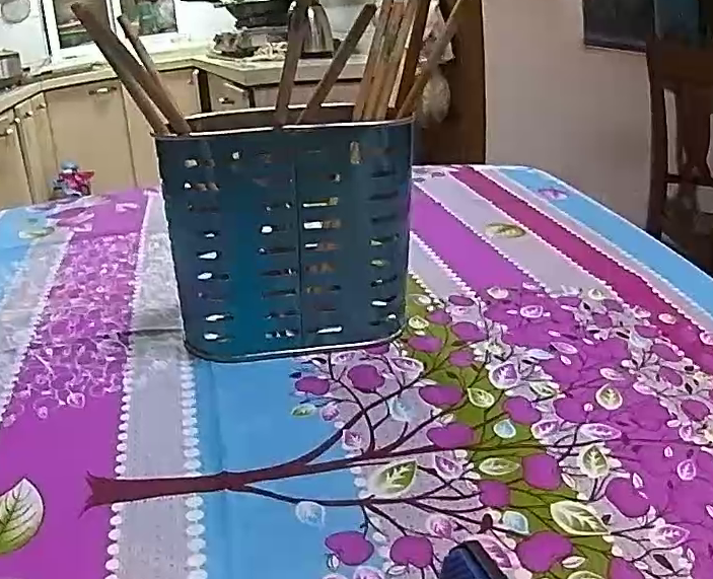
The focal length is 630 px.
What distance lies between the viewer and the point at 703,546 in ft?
0.809

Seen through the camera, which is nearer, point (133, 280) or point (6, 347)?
point (6, 347)

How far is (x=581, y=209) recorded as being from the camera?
68.3 cm

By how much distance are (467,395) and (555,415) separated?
2.08 inches

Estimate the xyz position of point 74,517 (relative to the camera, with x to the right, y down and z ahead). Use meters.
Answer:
(-0.126, 0.104, 0.250)

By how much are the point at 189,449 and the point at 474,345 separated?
197 mm

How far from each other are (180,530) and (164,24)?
3621 millimetres

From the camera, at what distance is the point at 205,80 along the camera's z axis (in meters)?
2.675

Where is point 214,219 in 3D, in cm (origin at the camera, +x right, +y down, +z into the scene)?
(-7.9, -4.0, 34.6)

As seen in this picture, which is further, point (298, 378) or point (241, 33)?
point (241, 33)

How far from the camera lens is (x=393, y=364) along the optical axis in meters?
0.381

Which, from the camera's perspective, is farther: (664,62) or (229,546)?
(664,62)

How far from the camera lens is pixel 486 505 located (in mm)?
273

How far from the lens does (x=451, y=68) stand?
162.8cm

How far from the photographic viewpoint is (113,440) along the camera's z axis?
0.998ft

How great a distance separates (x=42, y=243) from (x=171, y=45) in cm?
301.5

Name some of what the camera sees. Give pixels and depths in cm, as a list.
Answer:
- blue perforated utensil holder (294,245): 36.0 cm

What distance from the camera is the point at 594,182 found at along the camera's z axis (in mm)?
1842
